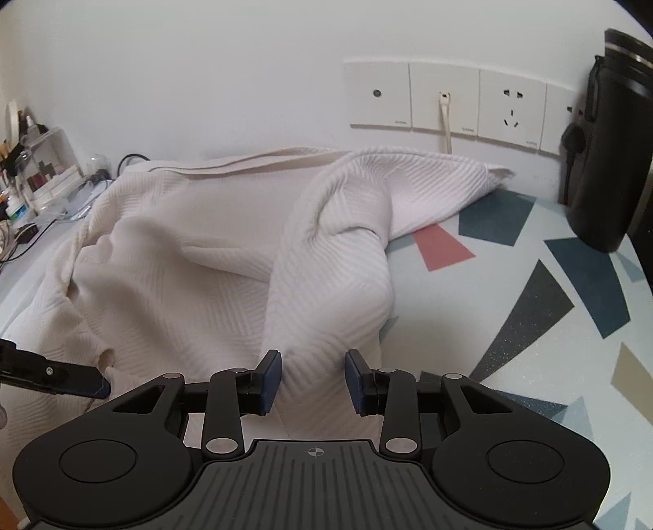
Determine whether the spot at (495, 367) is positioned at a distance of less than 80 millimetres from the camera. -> No
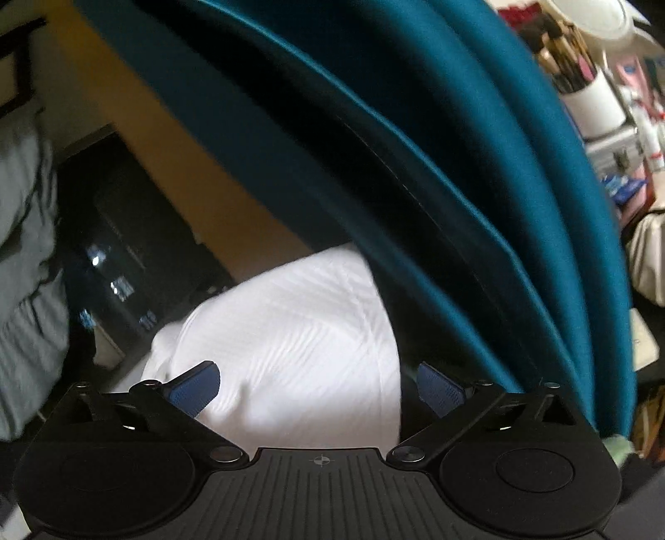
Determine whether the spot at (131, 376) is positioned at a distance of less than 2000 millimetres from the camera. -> Yes
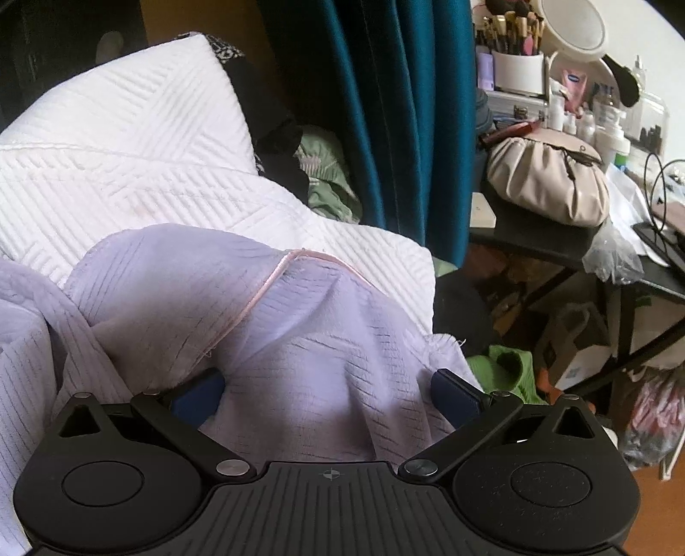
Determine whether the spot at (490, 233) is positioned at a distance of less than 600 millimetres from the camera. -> Yes
